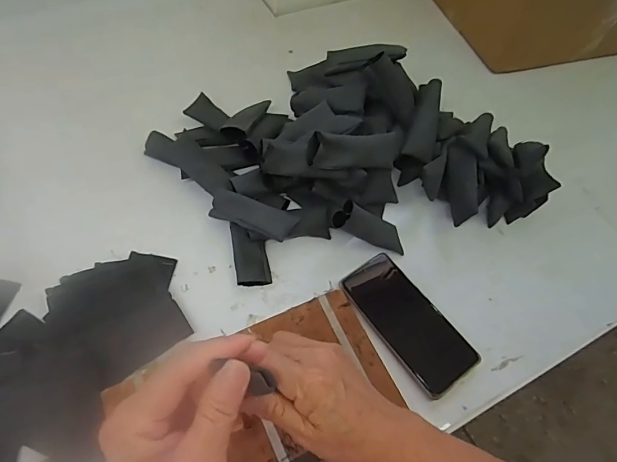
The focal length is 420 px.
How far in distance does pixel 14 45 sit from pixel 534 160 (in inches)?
32.14

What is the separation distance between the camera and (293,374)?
0.893ft

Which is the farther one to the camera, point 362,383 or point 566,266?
point 566,266

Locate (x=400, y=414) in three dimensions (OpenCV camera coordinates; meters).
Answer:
(0.065, 0.129, 0.298)

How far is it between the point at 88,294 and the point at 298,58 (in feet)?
1.644

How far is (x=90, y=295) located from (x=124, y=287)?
37 millimetres

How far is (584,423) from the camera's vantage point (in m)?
1.198

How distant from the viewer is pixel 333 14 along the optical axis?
736 mm

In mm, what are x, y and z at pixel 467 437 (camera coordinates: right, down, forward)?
(430, 557, 1149)

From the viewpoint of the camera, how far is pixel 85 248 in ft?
1.629

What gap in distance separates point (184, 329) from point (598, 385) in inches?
50.48

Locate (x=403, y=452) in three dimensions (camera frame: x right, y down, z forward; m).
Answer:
(0.063, 0.147, 0.281)

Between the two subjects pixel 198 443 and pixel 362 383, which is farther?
pixel 362 383

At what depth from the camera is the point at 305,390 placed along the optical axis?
0.270 meters

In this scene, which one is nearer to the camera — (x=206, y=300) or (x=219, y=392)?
(x=219, y=392)

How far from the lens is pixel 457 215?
1.744 ft

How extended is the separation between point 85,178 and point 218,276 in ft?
0.768

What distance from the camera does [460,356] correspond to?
1.538 feet

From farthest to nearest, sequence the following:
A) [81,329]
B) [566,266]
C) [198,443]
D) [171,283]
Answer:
[566,266], [171,283], [81,329], [198,443]

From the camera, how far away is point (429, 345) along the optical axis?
47.3 centimetres

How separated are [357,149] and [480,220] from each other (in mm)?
209

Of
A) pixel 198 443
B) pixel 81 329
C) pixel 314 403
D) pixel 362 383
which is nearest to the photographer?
pixel 198 443

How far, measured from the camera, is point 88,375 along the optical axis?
424mm
